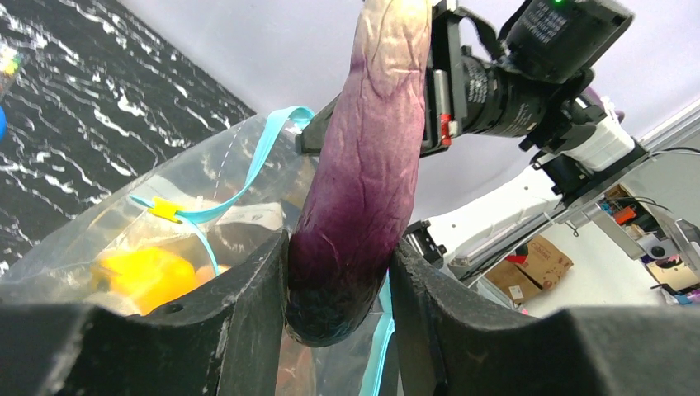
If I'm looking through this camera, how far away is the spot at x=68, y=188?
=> ~385 millimetres
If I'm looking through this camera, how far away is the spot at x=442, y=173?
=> ~790 millimetres
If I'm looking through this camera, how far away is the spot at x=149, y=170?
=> ~472 millimetres
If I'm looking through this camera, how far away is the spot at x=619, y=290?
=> ~2383 millimetres
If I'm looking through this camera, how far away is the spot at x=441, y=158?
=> ~772 millimetres
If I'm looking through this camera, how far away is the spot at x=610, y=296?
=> ~2404 millimetres
